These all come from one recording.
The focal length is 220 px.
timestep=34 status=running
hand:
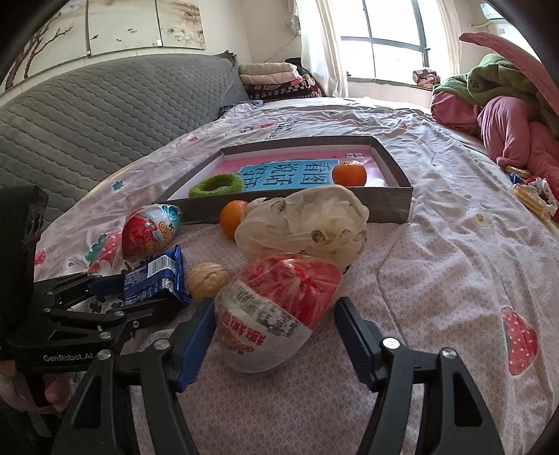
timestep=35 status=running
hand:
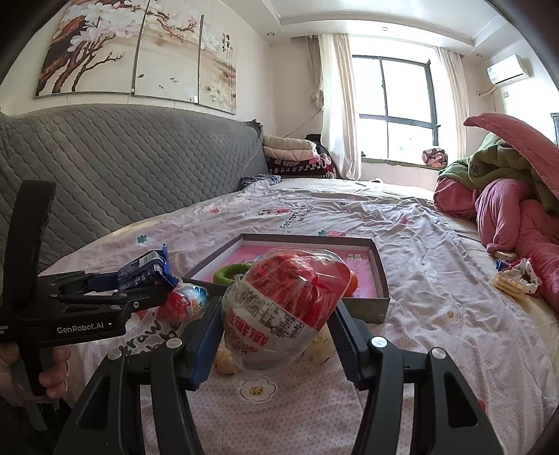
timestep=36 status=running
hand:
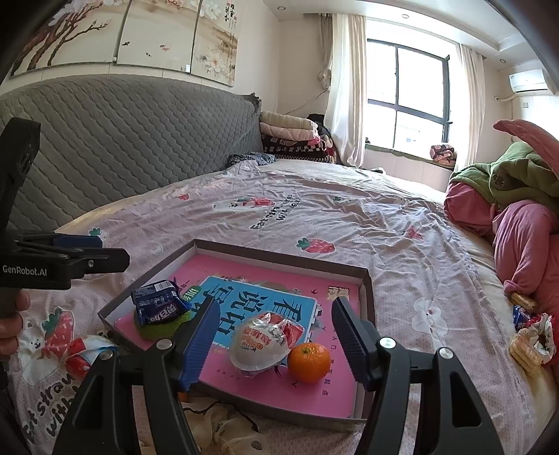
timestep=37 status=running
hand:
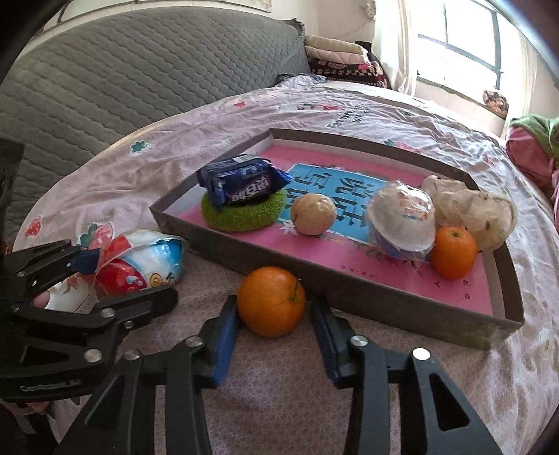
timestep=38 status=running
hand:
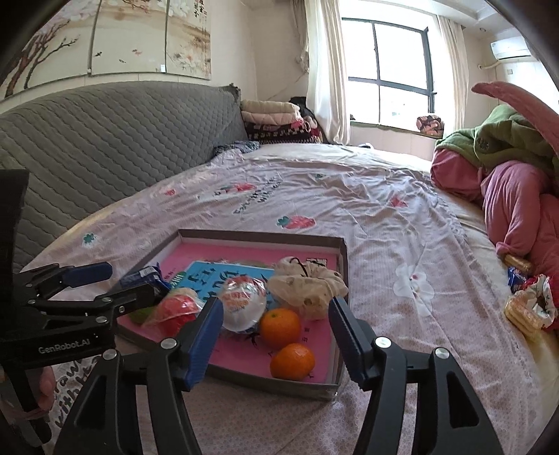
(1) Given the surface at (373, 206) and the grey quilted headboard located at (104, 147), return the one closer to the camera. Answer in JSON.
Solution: {"answer": "surface at (373, 206)"}
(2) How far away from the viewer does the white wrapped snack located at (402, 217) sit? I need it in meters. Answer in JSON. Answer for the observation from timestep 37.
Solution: {"answer_m": 0.108}
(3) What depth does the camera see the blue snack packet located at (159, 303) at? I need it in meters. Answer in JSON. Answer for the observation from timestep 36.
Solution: {"answer_m": 0.198}
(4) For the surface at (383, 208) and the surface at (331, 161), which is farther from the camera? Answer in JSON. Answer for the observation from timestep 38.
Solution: {"answer": "surface at (331, 161)"}
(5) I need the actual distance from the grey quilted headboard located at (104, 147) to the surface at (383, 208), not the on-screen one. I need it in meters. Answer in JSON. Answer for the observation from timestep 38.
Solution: {"answer_m": 1.002}
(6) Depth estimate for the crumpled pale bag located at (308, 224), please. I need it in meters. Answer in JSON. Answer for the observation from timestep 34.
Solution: {"answer_m": 0.106}
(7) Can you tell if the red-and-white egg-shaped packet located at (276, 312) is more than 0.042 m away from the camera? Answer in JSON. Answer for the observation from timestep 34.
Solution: {"answer": true}
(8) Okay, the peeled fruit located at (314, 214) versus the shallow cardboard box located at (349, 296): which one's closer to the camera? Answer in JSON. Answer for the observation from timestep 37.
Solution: {"answer": "shallow cardboard box"}
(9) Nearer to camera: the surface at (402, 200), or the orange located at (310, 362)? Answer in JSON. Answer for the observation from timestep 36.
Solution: {"answer": "orange located at (310, 362)"}
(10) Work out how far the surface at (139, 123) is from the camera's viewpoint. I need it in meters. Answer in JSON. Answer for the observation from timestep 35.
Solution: {"answer_m": 0.712}
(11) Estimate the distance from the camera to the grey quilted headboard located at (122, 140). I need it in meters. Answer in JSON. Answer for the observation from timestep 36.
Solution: {"answer_m": 0.614}
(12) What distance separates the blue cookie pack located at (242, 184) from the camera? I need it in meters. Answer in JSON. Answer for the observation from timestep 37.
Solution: {"answer_m": 0.159}
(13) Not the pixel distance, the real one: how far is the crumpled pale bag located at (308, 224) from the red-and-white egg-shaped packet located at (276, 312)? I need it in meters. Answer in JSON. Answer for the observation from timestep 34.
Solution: {"answer_m": 0.045}
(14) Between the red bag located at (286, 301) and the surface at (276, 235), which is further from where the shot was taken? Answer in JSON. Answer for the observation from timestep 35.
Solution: {"answer": "surface at (276, 235)"}
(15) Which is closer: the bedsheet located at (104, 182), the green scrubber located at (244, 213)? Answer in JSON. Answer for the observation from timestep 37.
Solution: {"answer": "green scrubber"}
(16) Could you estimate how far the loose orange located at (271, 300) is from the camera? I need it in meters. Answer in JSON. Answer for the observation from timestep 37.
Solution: {"answer_m": 0.101}
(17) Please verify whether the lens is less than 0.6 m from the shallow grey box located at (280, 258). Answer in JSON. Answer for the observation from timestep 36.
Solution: {"answer": true}
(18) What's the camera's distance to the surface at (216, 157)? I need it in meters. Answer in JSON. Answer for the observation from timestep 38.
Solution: {"answer_m": 0.940}
